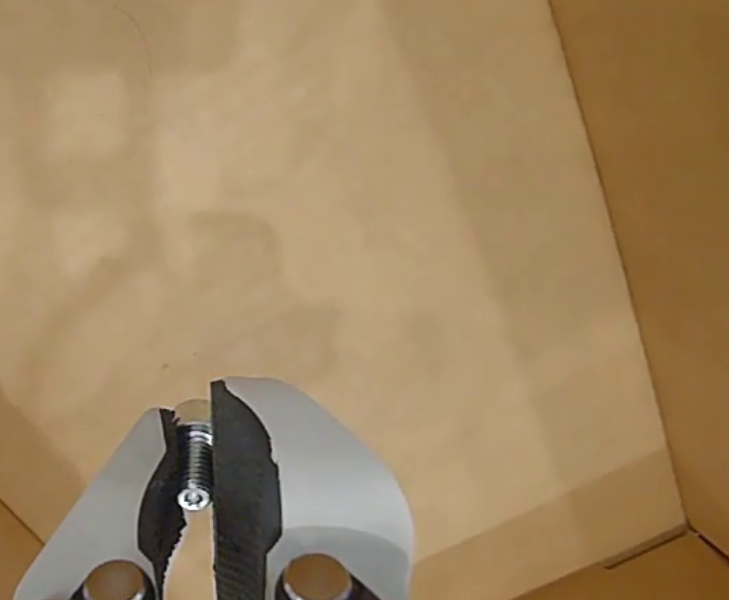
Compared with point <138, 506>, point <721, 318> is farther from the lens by 0.089 m.
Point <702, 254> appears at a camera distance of 0.177 m.
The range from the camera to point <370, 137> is 0.179 m.
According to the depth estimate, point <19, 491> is 0.189 m from the camera.
